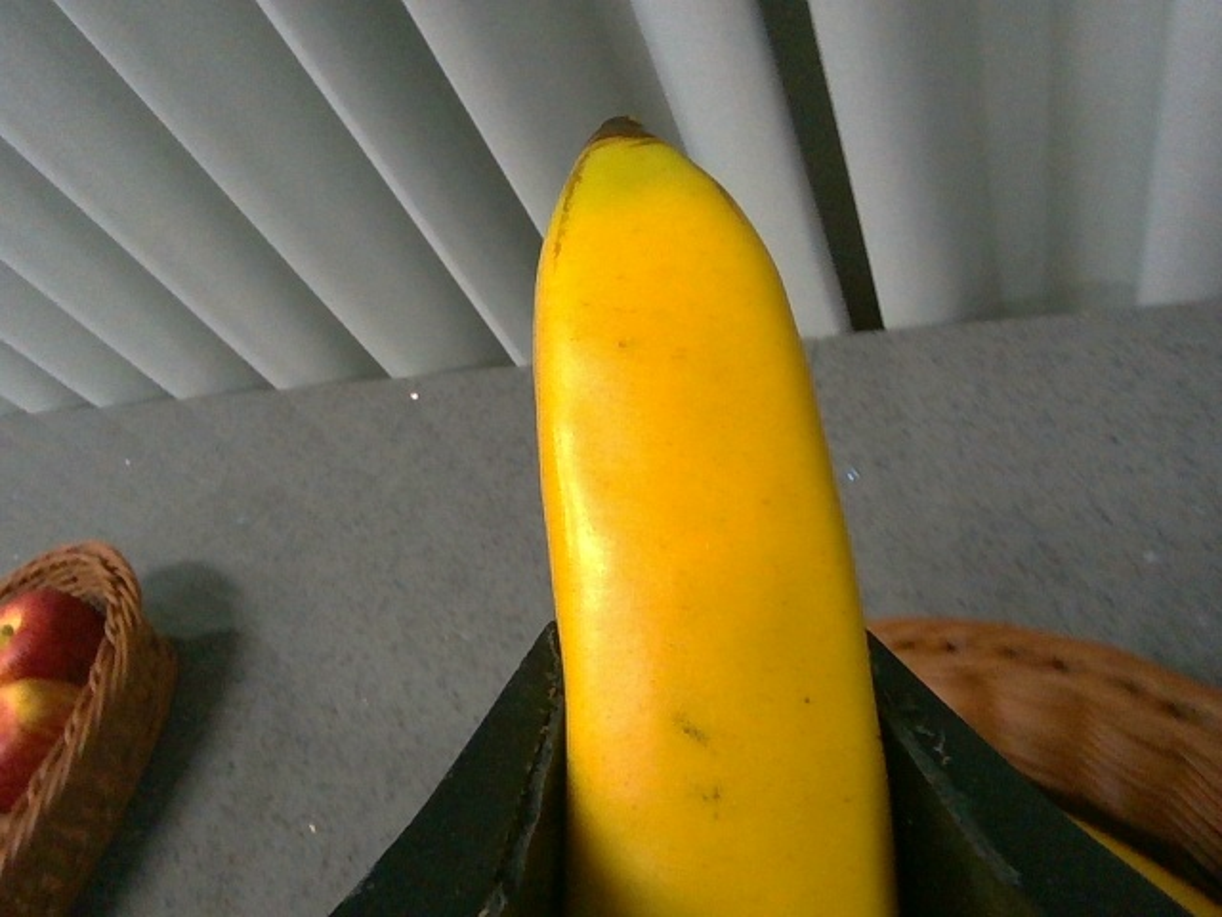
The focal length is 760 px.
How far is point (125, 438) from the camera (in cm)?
75.3
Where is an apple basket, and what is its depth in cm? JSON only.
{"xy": [86, 784], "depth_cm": 38.5}
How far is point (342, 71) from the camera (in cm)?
38.1
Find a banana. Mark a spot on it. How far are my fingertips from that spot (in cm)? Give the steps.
Where the fingertips would meet: at (671, 638), depth ≈ 10.0 cm
Banana: at (686, 476), depth ≈ 7.4 cm
Forward = object depth − fingertip depth = 7.4 − 10.0 = -2.6 cm
Right of the fingertips ≈ -0.1 cm
Down from the fingertips ≈ -2.2 cm
Distance = √(forward² + right² + down²) = √((-2.6)² + (-0.1)² + (-2.2)²) = 3.4 cm
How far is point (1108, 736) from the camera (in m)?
0.205
